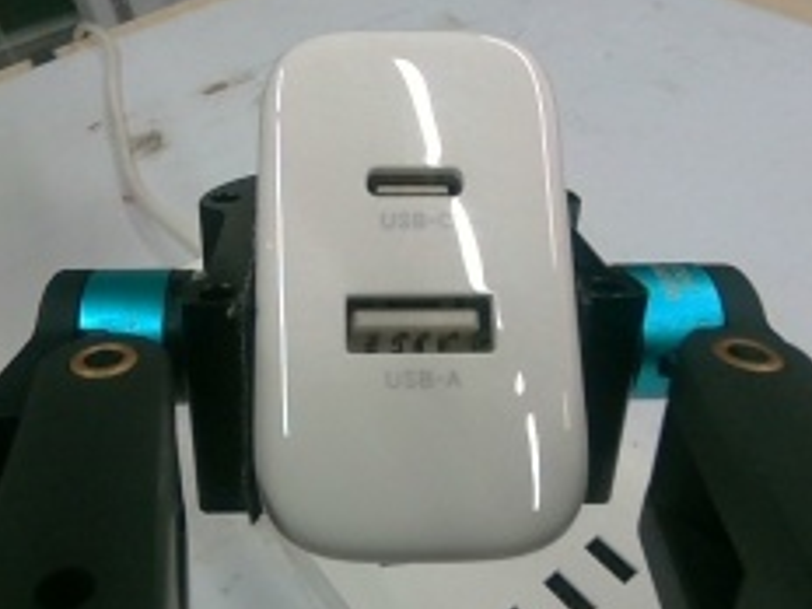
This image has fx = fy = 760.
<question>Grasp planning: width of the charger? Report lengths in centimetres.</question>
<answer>That'd be about 3.5 cm.</answer>
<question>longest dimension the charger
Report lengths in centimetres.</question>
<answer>Around 6.0 cm long.</answer>
